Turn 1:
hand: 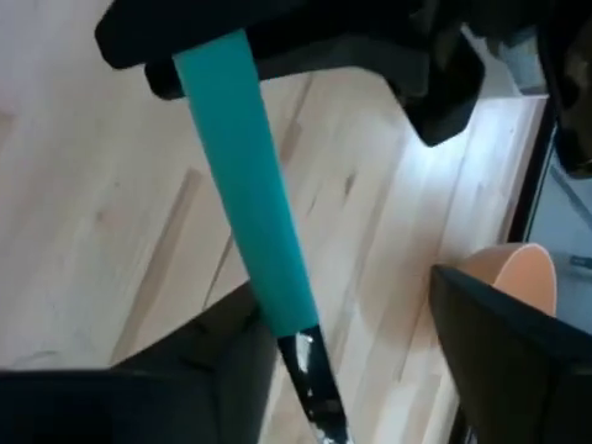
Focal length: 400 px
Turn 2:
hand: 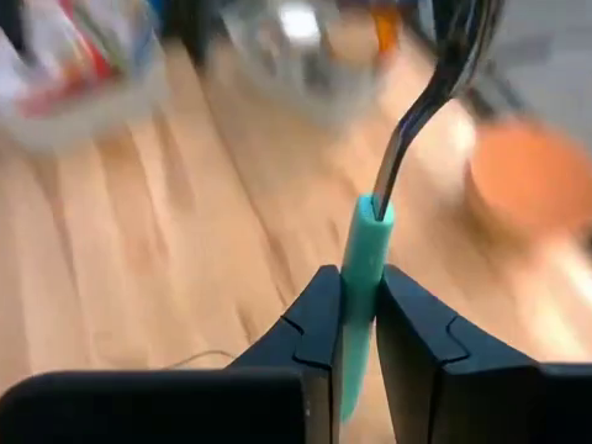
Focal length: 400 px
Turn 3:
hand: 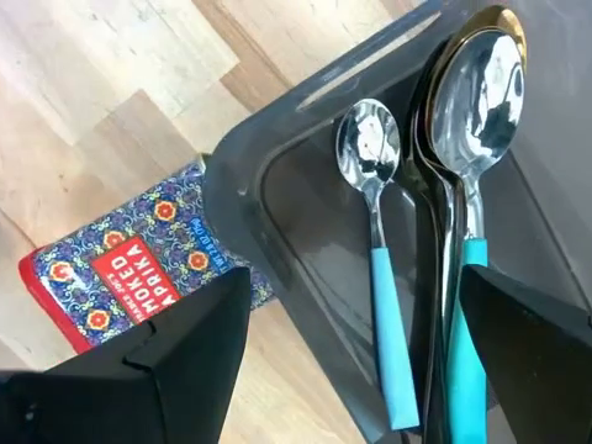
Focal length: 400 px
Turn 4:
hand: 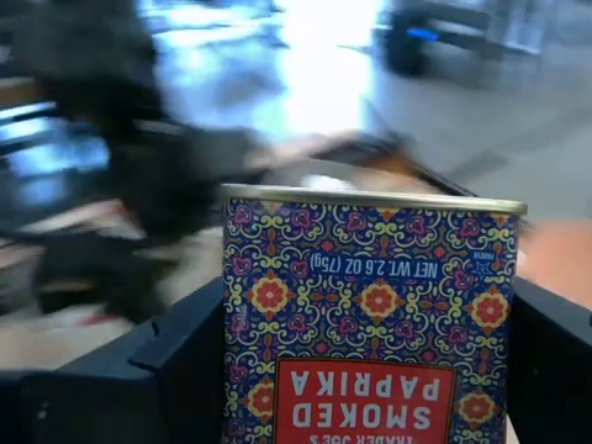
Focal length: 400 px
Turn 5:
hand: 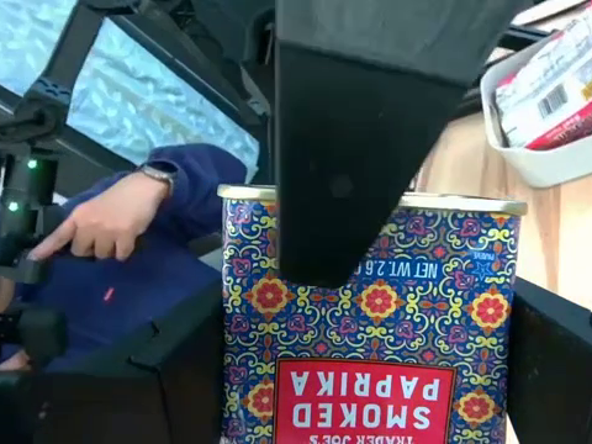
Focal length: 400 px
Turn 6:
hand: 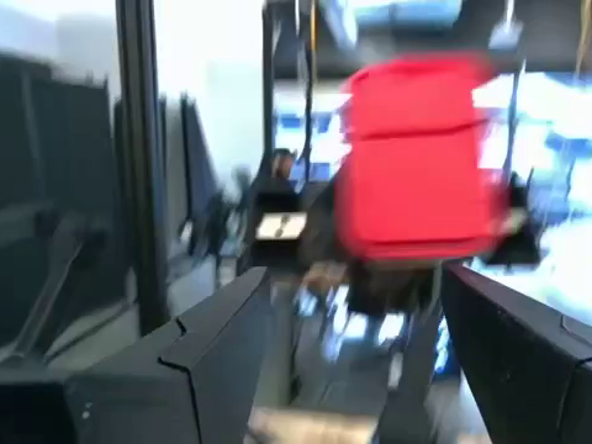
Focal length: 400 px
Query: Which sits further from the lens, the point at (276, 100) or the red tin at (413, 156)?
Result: The point at (276, 100), by depth.
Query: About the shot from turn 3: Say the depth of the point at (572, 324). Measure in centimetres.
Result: Maybe 6.7 centimetres.
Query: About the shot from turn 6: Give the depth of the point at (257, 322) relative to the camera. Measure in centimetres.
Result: 9.0 centimetres.
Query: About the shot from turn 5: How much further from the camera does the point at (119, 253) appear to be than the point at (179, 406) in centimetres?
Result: That's about 40.3 centimetres.
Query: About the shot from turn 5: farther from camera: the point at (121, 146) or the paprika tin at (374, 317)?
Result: The point at (121, 146) is further.
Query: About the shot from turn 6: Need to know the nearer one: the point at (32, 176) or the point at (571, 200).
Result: The point at (32, 176) is the nearer one.
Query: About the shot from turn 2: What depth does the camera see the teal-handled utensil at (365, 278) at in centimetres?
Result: 9.4 centimetres from the camera.
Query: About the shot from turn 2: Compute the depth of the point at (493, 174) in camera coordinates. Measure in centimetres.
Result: I'd estimate 46.1 centimetres.
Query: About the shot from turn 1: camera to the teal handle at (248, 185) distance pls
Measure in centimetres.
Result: I'd estimate 7.6 centimetres.
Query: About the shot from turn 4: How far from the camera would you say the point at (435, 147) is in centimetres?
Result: The depth is 251.5 centimetres.
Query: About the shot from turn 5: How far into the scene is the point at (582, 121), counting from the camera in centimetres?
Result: Looks like 33.2 centimetres.
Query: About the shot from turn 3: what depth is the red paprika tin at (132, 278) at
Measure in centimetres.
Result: Maybe 17.4 centimetres.
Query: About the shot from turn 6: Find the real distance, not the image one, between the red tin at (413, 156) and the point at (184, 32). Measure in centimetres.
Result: I get 358.1 centimetres.
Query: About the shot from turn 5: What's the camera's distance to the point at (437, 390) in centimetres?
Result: 7.7 centimetres from the camera.
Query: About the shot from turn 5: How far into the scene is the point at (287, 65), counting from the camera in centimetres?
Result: Its depth is about 5.3 centimetres.
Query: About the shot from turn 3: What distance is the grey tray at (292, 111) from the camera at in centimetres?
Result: The depth is 19.2 centimetres.
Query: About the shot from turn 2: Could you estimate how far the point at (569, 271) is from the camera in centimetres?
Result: Looks like 43.1 centimetres.
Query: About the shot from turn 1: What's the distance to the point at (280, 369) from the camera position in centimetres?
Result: Its depth is about 31.5 centimetres.
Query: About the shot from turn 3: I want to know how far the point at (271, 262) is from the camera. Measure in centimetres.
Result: Maybe 20.0 centimetres.
